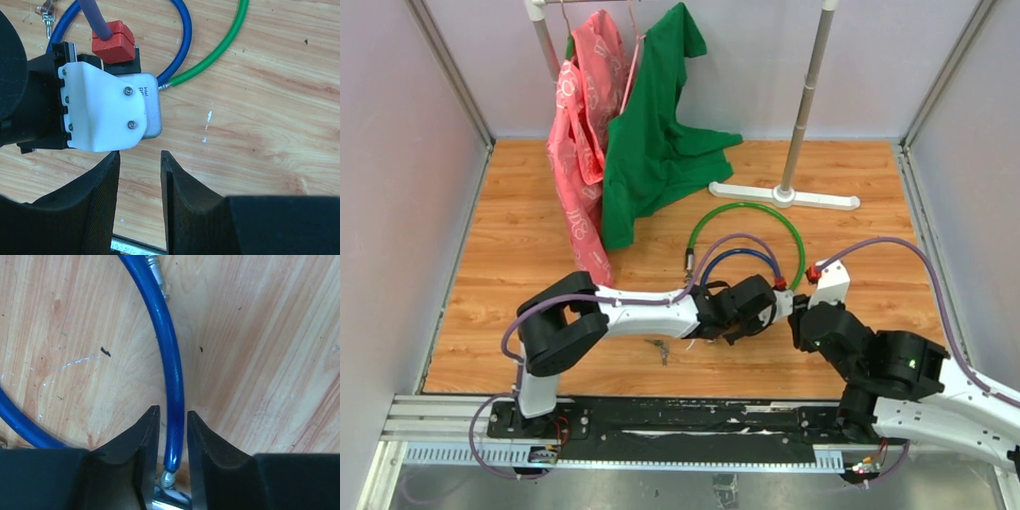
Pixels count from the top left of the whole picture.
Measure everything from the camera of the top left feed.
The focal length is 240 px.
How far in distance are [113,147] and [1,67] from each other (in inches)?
2.75

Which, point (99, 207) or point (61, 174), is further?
point (61, 174)

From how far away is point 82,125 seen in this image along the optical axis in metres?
0.135

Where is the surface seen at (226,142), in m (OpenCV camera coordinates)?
(0.073, 0.020, 0.316)

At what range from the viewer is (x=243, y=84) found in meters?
0.326

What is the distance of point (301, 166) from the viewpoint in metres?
0.318

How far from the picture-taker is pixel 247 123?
320 millimetres

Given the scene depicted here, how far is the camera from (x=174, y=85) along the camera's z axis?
314 mm

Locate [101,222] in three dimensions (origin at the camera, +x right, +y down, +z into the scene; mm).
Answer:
(-26, 36, 88)

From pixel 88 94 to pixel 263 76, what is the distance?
0.876 feet

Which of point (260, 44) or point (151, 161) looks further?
point (260, 44)

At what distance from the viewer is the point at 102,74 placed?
13.1cm

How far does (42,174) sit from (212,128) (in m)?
0.232

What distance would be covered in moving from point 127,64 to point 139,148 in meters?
0.179

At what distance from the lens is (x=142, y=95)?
142 mm

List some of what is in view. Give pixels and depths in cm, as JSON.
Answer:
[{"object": "key", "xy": [47, 12], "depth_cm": 31.5}]

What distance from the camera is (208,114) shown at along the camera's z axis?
319mm
